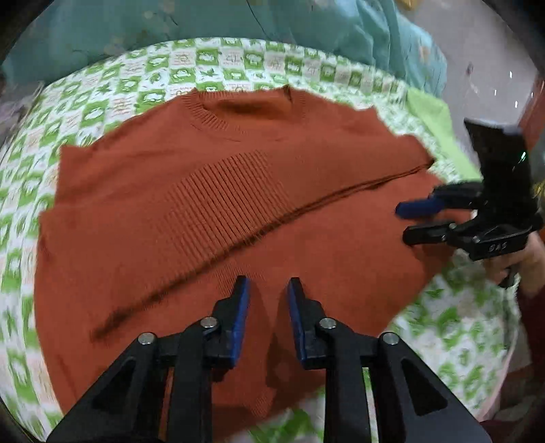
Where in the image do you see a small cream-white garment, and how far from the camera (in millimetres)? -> not visible
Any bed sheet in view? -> yes
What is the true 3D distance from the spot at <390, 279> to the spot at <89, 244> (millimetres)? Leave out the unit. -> 231
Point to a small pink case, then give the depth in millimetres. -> small pink case not visible
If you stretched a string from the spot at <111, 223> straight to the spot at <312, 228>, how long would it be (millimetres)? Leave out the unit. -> 150
